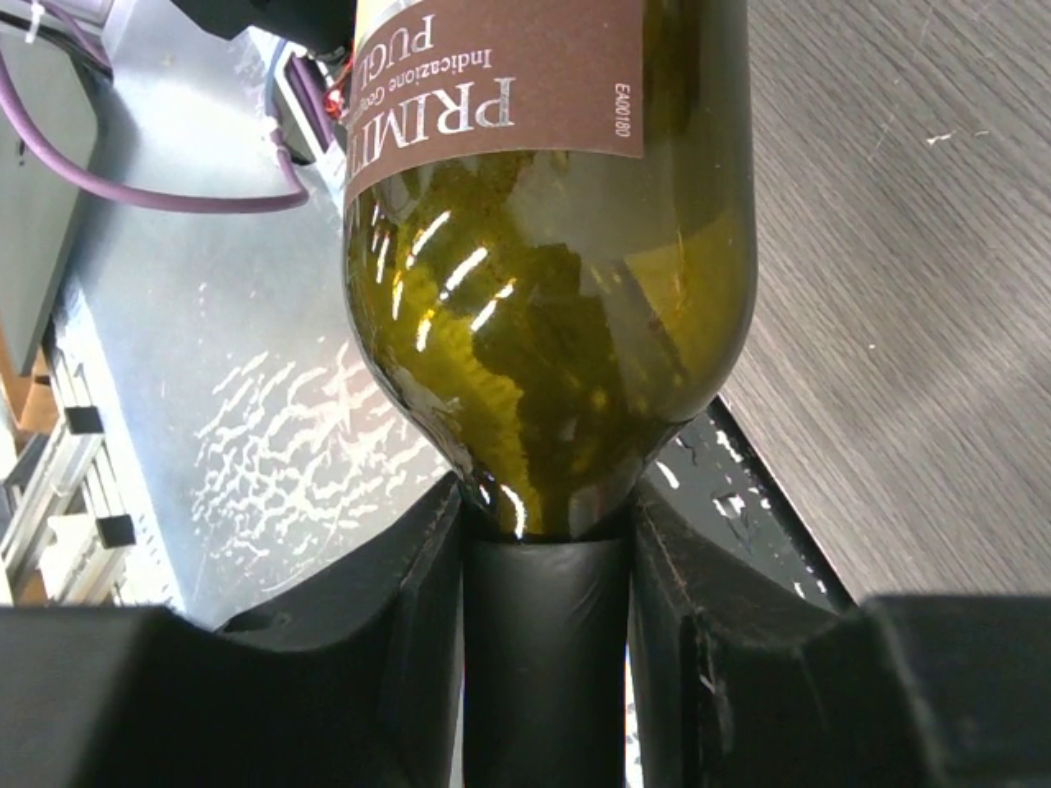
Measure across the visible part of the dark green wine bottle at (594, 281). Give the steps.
Real span ≈ 6.7 cm
Edges: (405, 410), (751, 176)
Span in pixels = √((751 - 405)² + (410 - 176)²) = 418 px
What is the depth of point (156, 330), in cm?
58.1
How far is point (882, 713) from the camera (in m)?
0.039
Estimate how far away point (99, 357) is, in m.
0.653
